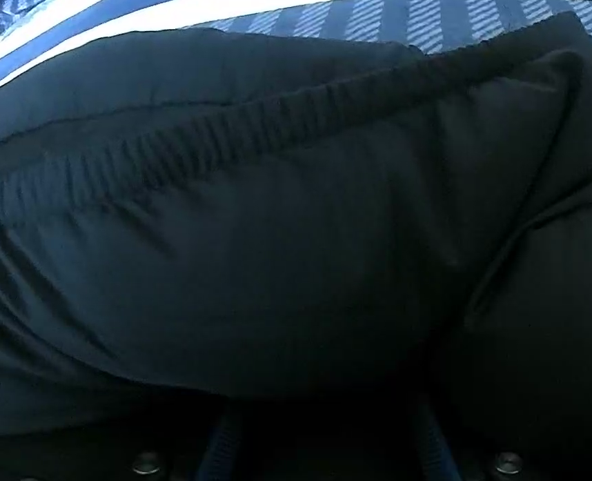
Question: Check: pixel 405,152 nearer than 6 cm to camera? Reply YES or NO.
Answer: NO

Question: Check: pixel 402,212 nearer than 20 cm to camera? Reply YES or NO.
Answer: YES

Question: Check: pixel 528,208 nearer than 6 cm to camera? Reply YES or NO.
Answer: NO

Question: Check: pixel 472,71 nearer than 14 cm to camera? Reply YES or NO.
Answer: YES

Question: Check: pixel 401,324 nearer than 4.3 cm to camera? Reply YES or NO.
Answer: NO

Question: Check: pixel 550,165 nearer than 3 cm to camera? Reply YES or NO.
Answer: NO

